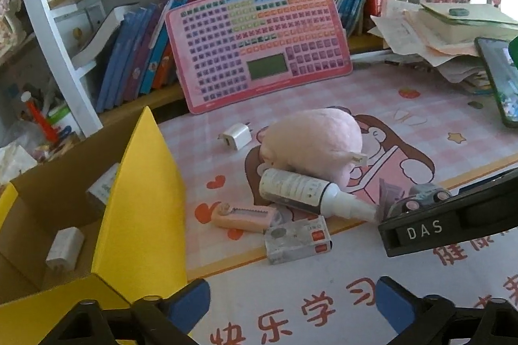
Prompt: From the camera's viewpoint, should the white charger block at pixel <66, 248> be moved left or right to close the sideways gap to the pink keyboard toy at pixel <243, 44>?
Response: right

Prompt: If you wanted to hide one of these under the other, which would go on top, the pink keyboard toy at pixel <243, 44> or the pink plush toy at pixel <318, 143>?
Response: the pink keyboard toy

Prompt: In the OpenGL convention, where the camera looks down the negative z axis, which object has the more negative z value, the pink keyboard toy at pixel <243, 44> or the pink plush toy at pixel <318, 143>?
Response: the pink keyboard toy

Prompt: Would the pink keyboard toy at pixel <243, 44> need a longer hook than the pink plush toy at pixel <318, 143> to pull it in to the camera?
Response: yes

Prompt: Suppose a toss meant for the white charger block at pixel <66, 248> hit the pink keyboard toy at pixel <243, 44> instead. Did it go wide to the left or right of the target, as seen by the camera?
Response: right

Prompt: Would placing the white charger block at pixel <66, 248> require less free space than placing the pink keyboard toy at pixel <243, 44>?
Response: yes

